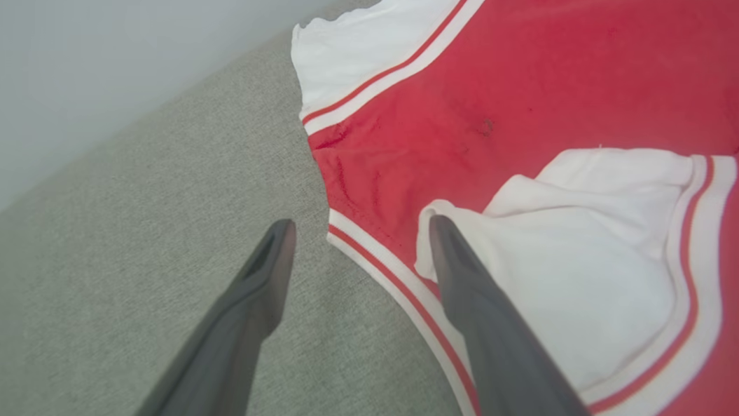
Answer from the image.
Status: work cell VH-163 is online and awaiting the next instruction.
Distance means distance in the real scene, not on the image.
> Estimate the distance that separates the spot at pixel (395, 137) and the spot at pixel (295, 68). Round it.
12 centimeters
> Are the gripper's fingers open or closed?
They are open.
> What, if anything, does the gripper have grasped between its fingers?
The gripper does not appear to have anything grasped between its fingers.
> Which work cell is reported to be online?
The work cell reported to be online is VH-163.
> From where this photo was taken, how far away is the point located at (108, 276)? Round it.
21 centimeters
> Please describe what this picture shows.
The picture shows a red and white cloth item with striped trim lying on a grey textured surface, with two dark gripper fingers in the foreground.
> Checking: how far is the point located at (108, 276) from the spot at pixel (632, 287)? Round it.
28 centimeters
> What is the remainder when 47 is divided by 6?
The remainder is 5.
